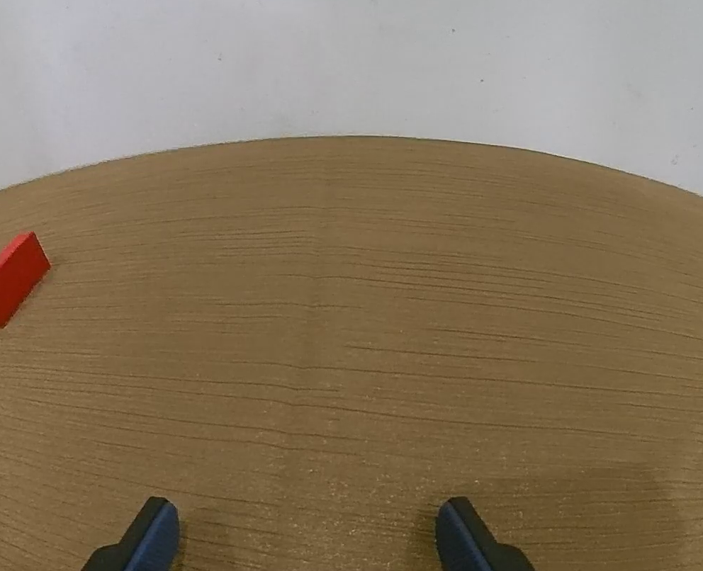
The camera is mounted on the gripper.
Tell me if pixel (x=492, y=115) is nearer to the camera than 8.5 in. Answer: No
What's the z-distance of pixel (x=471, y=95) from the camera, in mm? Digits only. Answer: 361
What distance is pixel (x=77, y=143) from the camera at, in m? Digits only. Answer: 0.429
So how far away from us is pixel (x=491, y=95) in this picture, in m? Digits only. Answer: 0.358
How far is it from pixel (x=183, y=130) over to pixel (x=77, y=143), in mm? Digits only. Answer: 146
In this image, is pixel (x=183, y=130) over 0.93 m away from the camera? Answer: No
